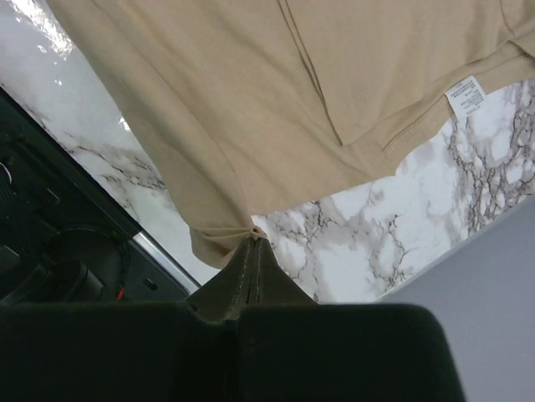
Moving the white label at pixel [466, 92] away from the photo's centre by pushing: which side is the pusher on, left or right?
left
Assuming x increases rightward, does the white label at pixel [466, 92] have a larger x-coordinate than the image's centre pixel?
yes
